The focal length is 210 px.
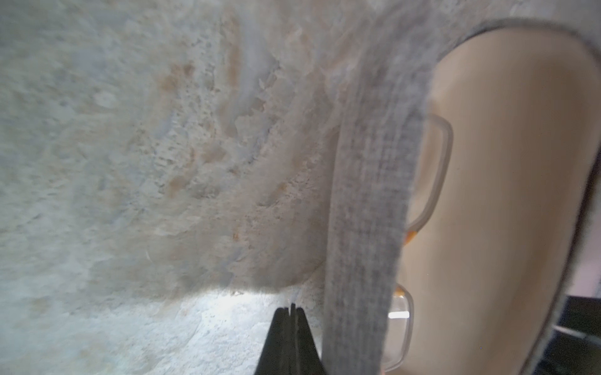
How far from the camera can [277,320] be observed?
83 mm

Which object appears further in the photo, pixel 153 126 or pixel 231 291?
pixel 231 291

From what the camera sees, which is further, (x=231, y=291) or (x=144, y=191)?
(x=231, y=291)

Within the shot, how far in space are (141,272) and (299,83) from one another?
94 mm

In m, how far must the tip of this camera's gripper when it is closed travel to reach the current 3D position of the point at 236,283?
0.029

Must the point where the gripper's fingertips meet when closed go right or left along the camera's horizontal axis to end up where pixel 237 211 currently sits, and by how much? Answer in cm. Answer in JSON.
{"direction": "left", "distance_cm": 2.3}

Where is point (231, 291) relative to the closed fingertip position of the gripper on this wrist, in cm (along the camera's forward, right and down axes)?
(0.2, -2.8, -0.9)

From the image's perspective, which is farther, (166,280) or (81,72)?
(166,280)

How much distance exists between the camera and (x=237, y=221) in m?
0.089

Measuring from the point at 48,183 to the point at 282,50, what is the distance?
0.088m

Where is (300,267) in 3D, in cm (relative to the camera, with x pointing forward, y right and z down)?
(10.4, 0.4, 3.3)

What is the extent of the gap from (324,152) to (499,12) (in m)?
0.093

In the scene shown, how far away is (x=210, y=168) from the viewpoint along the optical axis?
0.080 m

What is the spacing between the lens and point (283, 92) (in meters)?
0.079

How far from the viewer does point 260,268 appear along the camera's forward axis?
9.8cm

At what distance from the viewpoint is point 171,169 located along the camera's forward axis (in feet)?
0.252

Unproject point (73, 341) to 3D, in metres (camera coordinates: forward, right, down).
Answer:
(0.085, -0.090, 0.056)

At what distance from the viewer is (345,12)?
7.7cm

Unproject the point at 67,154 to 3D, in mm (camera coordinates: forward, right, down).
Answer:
(67, -72, -13)

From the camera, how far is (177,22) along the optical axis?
0.214 ft

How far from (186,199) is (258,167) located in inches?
1.17

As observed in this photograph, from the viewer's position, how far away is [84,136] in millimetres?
67

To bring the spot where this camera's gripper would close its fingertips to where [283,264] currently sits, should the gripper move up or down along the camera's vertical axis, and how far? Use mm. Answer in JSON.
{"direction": "up", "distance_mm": 20}

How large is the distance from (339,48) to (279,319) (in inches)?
3.99

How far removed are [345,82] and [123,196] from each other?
0.092 meters
